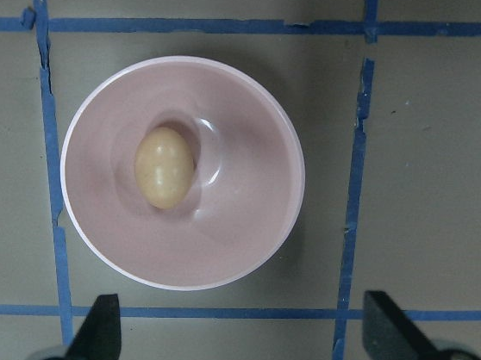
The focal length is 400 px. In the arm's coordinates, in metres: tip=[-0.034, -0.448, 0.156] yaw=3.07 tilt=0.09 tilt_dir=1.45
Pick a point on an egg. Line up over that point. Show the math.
Egg: at (164, 161)
Going straight down, the gripper lands at: (225, 197)
Error right in the picture: about -0.043 m
Error up in the picture: about 0.034 m
Picture right, in the arm's axes = (cos(yaw), sin(yaw)) = (cos(3.07), sin(3.07)) = (-0.997, 0.072)
Picture up, in the arm's axes = (-sin(yaw), cos(yaw)) = (-0.072, -0.997)
Move = error right * picture right + error up * picture up = -0.043 * (-0.997, 0.072) + 0.034 * (-0.072, -0.997) = (0.040, -0.037) m
Target = tip + move = (-0.034, -0.448) + (0.040, -0.037) = (0.006, -0.485) m
Distance to move = sqrt(0.040^2 + (-0.037)^2) = 0.054 m
Lined up before the move (within 0.02 m)? 0.054 >= 0.02, so no
